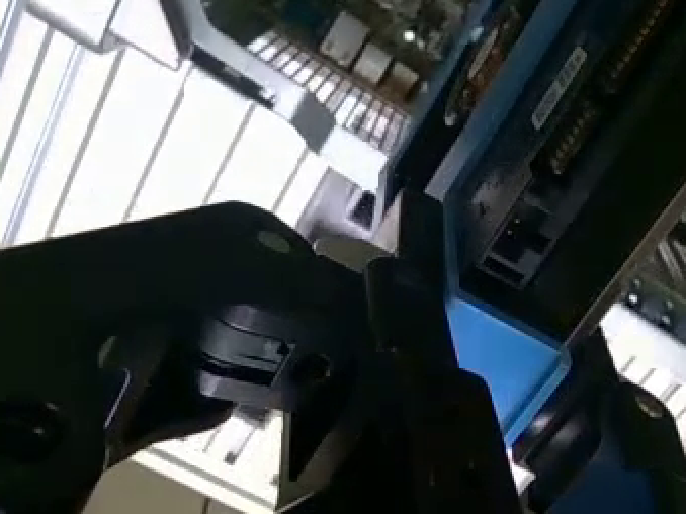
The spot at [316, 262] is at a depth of 4.5 in.
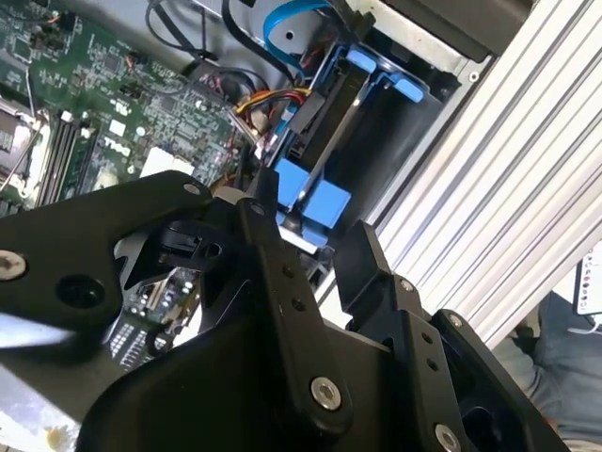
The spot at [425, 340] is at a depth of 3.6 in.
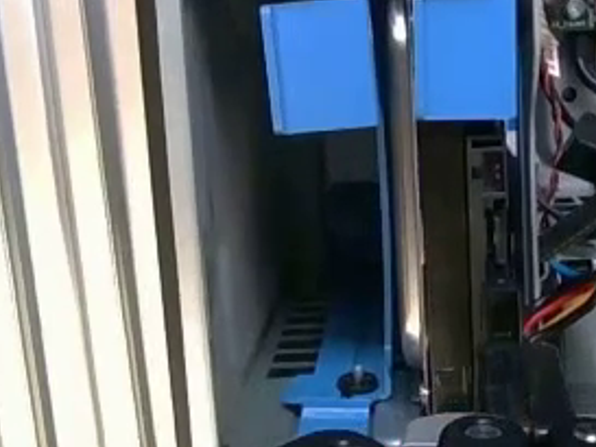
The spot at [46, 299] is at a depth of 14.7 in.
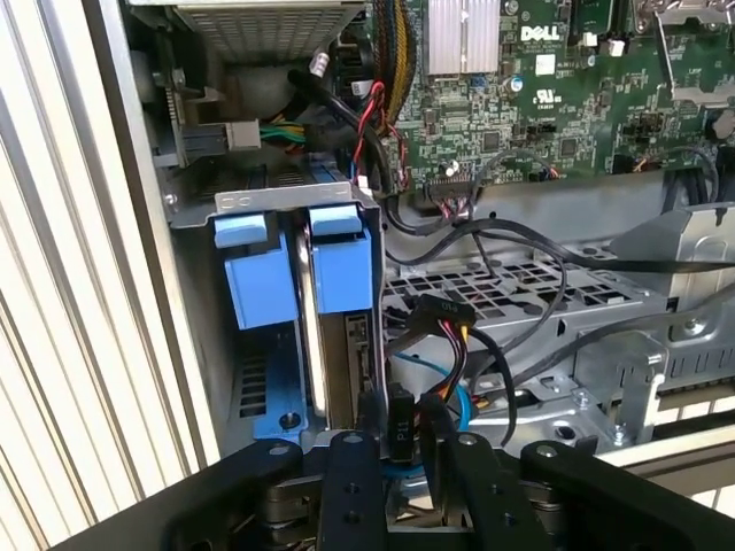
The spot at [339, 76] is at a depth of 10.1 in.
